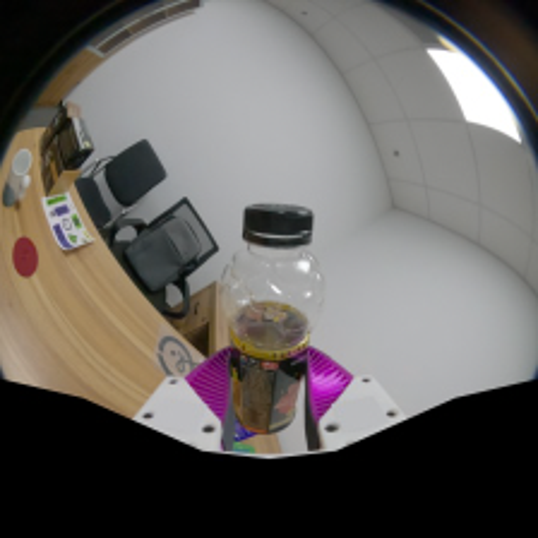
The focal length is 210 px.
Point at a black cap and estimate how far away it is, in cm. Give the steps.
Position in the image: (277, 226)
Edge pixels: (243, 225), (311, 225)
Size in the image = 311 - 243 = 68 px
Actual size ~ 3.2 cm
Distance = focal length * actual size / size in the image = 210 * 3.2 / 68 = 9.9 cm
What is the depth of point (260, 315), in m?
0.097
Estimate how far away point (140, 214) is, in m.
1.437
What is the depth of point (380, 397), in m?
0.072
